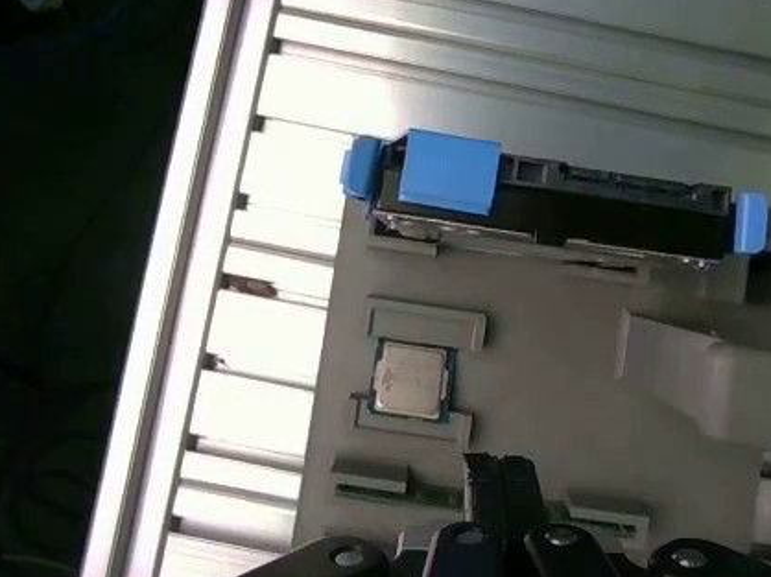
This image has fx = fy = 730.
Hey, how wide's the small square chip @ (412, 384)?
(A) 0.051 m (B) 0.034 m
B
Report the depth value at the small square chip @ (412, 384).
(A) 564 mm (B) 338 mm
B
